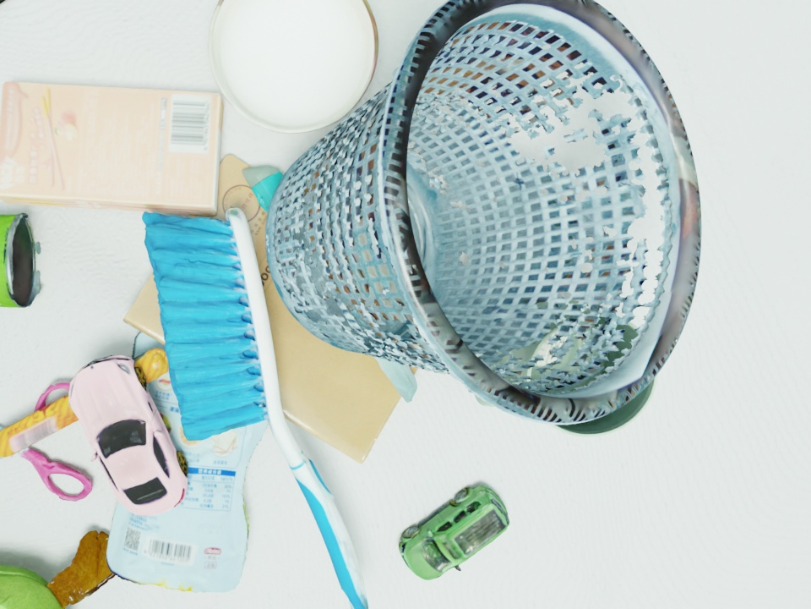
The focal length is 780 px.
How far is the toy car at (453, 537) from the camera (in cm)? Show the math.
Opposite edges: (407, 566), (500, 499)
Actual size ≈ 8.9 cm
Size in pixels = sqrt((500 - 407)^2 + (566 - 499)^2) = 115 px
Distance from the camera = focal length * actual size / size in pixels = 780 * 8.9 / 115 = 60.4 cm
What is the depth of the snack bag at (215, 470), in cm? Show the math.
Opposite edges: (166, 374), (117, 576)
Actual size ≈ 15.8 cm
Size in pixels = sqrt((166 - 117)^2 + (576 - 374)^2) = 208 px
Distance from the camera = focal length * actual size / size in pixels = 780 * 15.8 / 208 = 59.2 cm
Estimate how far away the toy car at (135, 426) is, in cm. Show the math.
Opposite edges: (91, 362), (165, 511)
Actual size ≈ 11.8 cm
Size in pixels = sqrt((165 - 91)^2 + (511 - 362)^2) = 166 px
Distance from the camera = focal length * actual size / size in pixels = 780 * 11.8 / 166 = 55.4 cm
